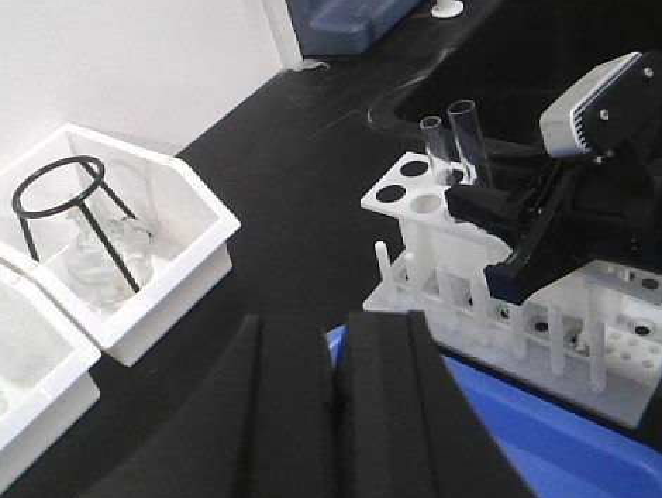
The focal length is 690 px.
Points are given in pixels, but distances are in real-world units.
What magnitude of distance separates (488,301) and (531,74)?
2.185 ft

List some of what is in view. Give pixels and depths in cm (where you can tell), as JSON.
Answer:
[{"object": "rack", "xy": [520, 315]}, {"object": "black sink", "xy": [659, 24], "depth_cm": 97.7}, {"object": "held test tube", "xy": [468, 140], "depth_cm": 44.0}]

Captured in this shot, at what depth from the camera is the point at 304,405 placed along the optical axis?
0.102m

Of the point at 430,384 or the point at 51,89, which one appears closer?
the point at 430,384

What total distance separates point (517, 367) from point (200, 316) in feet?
0.915

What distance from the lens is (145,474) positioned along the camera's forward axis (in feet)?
0.264

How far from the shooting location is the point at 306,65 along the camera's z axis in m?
0.924

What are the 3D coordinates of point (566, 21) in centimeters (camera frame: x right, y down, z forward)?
(36.9, -35.5, 106.1)

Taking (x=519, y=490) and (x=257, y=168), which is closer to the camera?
(x=519, y=490)

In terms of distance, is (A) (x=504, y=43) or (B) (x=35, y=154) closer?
(B) (x=35, y=154)

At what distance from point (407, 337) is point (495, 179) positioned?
37.0cm

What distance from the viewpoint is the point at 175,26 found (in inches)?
30.90

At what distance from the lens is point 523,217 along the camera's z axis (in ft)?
1.324

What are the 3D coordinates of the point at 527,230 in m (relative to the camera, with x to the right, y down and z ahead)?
(0.113, -0.011, 0.400)

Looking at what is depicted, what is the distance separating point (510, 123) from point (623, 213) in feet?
2.347

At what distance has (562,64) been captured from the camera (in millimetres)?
1099

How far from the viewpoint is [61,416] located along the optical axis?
554 mm

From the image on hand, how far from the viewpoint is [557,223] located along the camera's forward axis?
1.235 ft
